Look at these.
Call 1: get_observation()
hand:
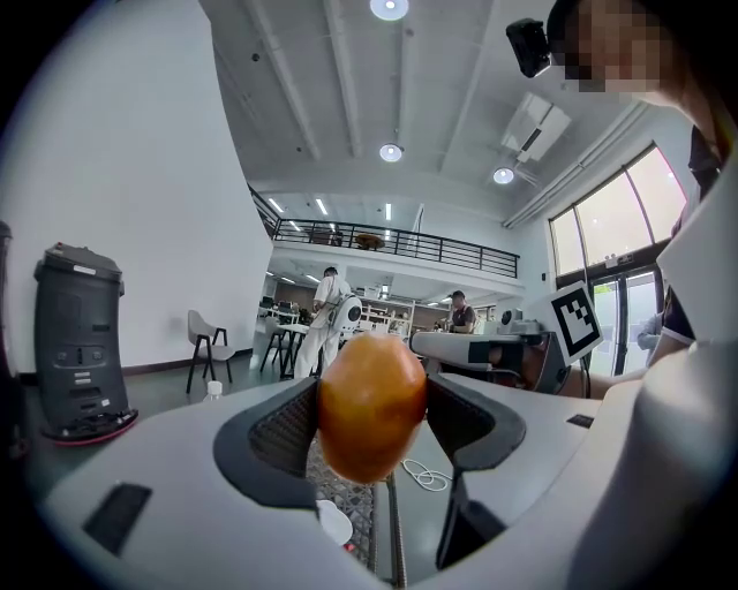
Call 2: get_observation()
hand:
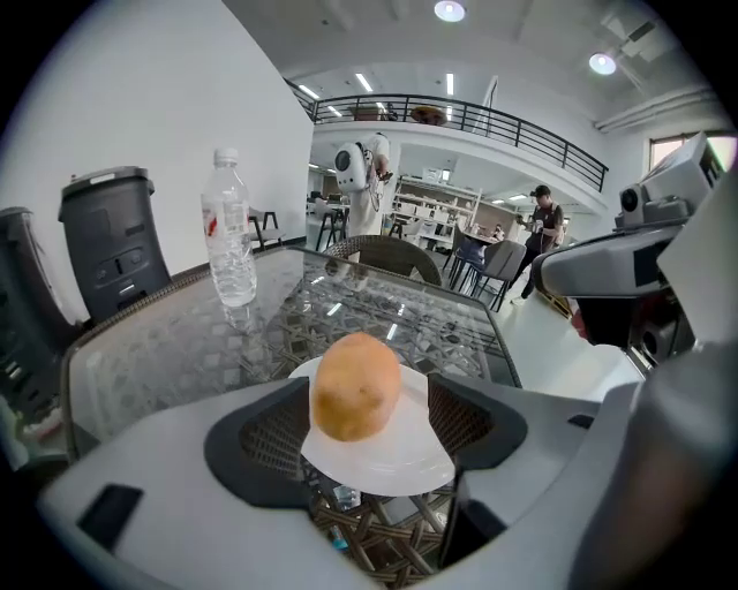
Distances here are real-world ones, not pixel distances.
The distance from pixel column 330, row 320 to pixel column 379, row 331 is 0.08 m.
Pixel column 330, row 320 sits 0.27 m from the camera.
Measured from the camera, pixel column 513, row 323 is 1.83 m away.
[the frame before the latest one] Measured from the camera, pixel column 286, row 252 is 4.74 m away.
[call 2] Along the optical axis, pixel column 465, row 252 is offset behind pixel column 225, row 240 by 1.68 m.
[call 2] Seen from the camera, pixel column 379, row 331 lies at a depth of 0.27 m.
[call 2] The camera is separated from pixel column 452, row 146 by 2.78 m.
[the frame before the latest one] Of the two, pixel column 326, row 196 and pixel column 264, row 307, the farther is pixel column 264, row 307.
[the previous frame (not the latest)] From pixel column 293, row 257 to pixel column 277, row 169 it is 3.74 m.
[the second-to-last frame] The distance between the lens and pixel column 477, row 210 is 4.60 m.
